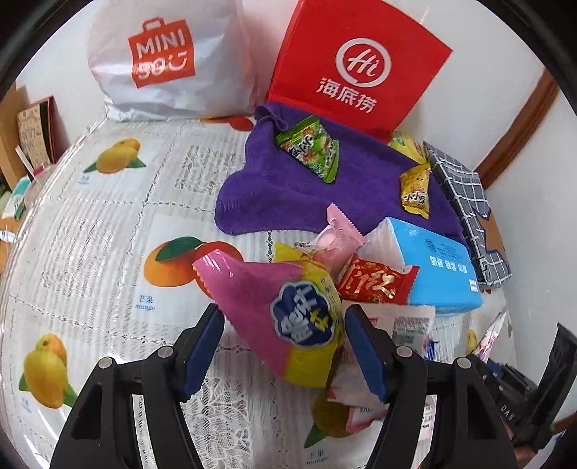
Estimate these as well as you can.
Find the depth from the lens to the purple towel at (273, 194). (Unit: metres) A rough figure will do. 0.18
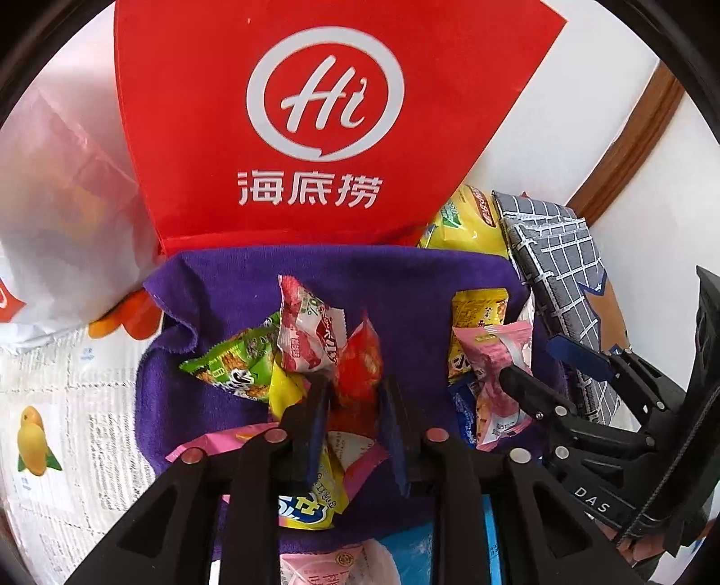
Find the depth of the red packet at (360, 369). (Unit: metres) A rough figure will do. 0.11
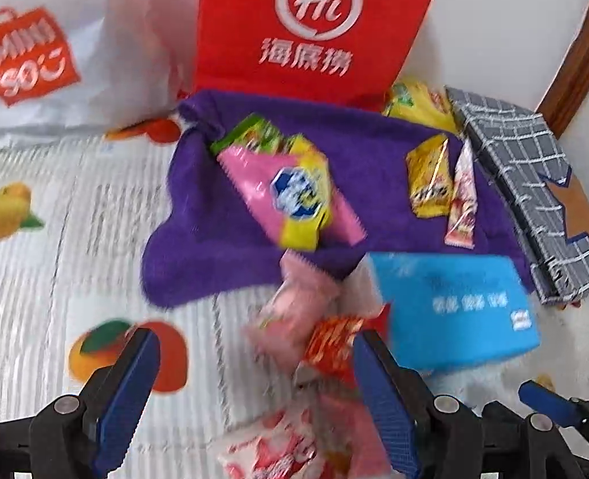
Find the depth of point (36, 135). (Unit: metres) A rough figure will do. 0.28
